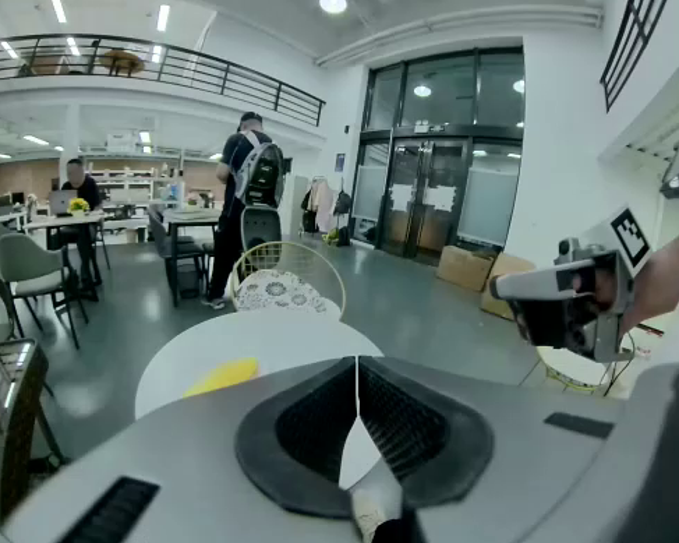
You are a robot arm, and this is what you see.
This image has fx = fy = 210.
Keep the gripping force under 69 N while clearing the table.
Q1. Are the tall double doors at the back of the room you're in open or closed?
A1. Closed

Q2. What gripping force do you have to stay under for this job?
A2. 69 N

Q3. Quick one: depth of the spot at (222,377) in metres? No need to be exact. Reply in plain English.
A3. About 0.3 metres.

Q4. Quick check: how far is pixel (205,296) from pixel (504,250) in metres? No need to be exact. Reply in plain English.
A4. I'd say 4.2 metres.

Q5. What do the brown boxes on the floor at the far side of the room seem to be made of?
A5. Cardboard

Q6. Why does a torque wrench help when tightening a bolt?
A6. It lets you tighten the bolt to a set torque, so it is neither too loose nor too tight.

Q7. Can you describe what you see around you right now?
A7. I see a bright, high-ceilinged room with tables and chairs, a person wearing a backpack, another person at a table, a yellow item on a round white table, and a hand holding a device on the right.

